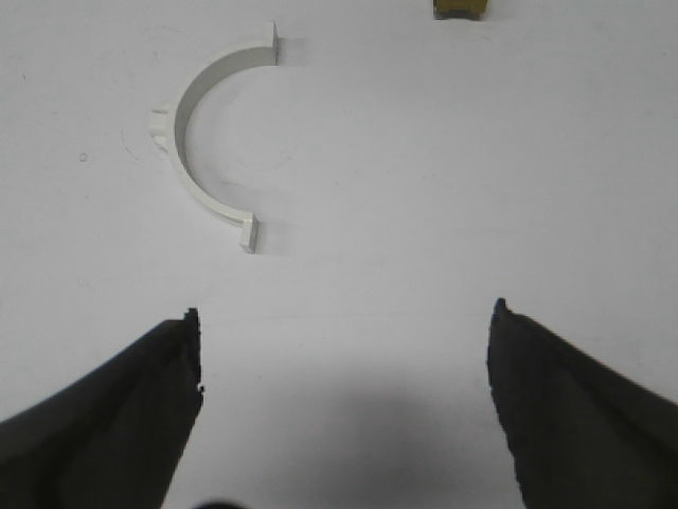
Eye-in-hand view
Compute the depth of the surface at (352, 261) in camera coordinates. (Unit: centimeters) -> 32.5 cm.
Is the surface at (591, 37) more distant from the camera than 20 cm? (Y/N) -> Y.
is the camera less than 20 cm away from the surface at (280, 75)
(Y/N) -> N.
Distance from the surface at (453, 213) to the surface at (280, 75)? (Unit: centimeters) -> 15.2 cm.
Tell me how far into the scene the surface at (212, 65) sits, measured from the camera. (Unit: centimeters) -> 34.7 cm.
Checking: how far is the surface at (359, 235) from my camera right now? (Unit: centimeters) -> 32.9 cm.
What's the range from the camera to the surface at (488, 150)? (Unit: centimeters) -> 34.4 cm.
